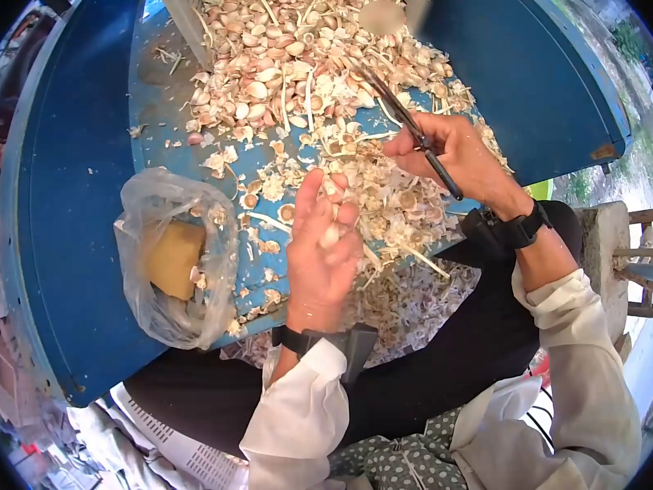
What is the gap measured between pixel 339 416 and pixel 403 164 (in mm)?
283

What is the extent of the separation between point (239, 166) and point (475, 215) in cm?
32.0

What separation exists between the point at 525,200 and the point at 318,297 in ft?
0.754

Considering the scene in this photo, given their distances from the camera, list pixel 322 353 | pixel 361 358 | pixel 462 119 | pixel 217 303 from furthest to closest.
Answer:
pixel 217 303, pixel 361 358, pixel 322 353, pixel 462 119

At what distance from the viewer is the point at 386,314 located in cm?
53.5

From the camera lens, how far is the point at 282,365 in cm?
24.9

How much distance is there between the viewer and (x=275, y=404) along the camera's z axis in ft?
0.722

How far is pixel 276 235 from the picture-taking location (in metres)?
0.335

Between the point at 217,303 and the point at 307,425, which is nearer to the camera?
the point at 307,425

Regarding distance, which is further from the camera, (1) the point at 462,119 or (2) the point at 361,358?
(2) the point at 361,358

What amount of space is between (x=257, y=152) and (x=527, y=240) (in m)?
0.358

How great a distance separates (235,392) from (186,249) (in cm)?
19.5

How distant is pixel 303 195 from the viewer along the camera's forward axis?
0.241 m

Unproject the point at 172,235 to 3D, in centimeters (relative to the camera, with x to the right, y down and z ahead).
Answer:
(-20.5, -1.3, 28.8)

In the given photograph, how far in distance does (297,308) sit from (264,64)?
325 mm

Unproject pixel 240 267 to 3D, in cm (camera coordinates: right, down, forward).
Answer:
(-11.8, 3.1, 33.1)

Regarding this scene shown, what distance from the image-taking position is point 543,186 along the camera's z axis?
0.559m

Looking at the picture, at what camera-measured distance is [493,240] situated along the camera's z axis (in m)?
0.241

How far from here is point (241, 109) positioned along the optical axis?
307 millimetres

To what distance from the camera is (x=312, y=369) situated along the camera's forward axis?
227mm

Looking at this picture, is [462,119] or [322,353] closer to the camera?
[462,119]

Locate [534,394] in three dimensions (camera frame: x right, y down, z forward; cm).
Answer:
(32.4, 23.4, 23.3)

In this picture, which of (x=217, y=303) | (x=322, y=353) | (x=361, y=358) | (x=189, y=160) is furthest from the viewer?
(x=189, y=160)
